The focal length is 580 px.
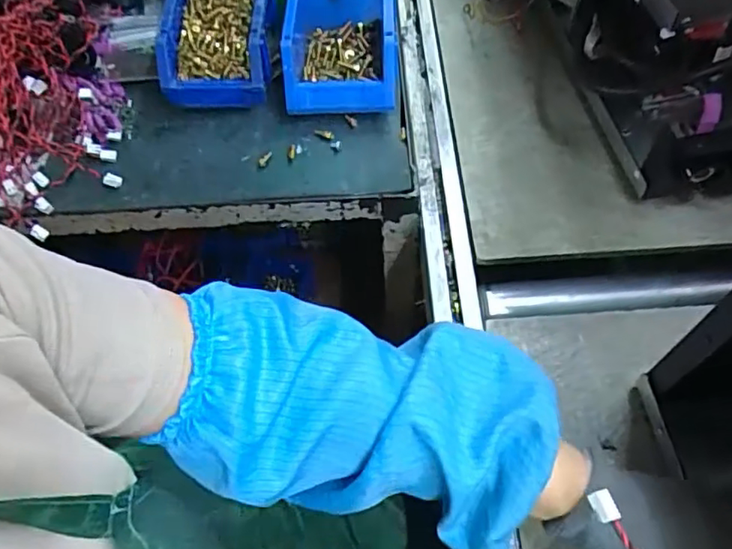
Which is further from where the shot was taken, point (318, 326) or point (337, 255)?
point (337, 255)

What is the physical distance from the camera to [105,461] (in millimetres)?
250

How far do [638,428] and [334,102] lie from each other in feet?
1.25

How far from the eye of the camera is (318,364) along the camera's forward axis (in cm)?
32.9

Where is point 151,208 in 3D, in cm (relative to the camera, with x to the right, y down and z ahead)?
(-19.8, -6.2, 53.0)

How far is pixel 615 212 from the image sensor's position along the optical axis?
1.747ft

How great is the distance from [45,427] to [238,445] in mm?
92

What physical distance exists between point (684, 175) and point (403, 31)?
35.9 centimetres

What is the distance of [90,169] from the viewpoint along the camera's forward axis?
0.54 meters

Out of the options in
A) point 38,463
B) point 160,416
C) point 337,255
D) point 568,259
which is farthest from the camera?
point 337,255

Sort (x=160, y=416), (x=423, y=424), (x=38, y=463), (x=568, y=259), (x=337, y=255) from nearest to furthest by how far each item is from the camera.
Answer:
1. (x=38, y=463)
2. (x=160, y=416)
3. (x=423, y=424)
4. (x=568, y=259)
5. (x=337, y=255)

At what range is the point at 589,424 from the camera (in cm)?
44.7

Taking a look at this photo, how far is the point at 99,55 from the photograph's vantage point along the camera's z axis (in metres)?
0.61

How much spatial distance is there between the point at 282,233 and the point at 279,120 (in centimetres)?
36.8

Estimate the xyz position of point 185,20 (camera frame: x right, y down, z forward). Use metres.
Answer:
(-0.182, -0.257, 0.564)

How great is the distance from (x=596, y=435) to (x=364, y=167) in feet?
1.00

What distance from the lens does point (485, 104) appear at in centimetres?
61.2

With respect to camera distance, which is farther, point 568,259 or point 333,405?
point 568,259

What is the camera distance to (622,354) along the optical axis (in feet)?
1.55

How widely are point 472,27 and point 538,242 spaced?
0.30 m

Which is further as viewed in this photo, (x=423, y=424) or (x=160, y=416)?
(x=423, y=424)

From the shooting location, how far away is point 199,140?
57.8cm

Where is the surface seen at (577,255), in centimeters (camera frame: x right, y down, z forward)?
(19.3, -1.9, 52.5)
